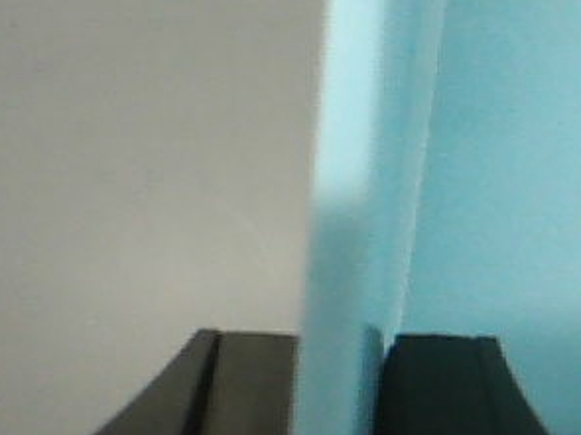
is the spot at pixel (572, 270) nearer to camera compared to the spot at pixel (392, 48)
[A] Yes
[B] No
B
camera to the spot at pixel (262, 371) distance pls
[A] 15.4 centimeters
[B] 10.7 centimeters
B
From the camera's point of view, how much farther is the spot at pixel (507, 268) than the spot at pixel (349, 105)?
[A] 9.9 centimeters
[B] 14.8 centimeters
A
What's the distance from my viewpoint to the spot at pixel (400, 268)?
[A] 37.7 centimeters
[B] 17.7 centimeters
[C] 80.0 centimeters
B
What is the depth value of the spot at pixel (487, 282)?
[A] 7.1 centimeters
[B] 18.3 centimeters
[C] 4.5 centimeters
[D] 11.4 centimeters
B
